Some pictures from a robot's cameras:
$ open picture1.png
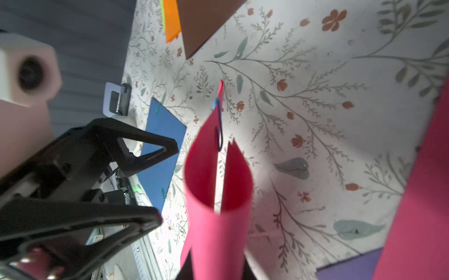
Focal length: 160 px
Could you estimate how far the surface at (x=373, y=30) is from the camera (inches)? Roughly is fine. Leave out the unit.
5

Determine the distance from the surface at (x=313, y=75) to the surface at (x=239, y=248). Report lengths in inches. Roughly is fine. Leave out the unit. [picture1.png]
6

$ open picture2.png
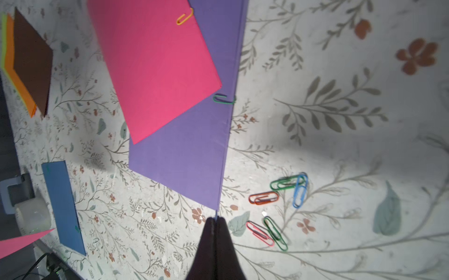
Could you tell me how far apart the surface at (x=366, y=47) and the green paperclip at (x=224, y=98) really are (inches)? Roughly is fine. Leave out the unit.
4

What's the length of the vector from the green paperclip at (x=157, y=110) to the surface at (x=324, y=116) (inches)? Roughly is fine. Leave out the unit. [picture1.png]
12

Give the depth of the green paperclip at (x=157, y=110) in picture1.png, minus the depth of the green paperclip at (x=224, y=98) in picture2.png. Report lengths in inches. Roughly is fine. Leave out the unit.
8

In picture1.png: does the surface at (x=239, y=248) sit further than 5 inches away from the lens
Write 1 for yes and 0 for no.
0

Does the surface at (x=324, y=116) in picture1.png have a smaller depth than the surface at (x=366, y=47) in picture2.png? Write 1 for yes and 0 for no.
0

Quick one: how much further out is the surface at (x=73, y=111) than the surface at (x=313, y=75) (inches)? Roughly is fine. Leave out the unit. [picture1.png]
16

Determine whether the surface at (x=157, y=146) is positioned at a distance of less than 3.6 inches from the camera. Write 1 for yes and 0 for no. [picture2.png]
0

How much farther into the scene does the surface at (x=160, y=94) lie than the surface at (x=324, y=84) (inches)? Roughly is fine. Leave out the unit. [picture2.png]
3

